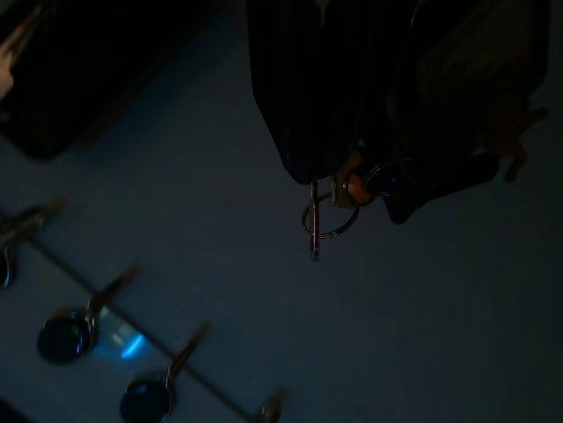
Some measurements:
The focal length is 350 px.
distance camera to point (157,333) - 6.4 inches.
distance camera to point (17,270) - 6.2 inches.
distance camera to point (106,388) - 6.4 inches.
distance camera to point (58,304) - 6.3 inches.
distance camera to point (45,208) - 6.2 inches.
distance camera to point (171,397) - 6.3 inches.
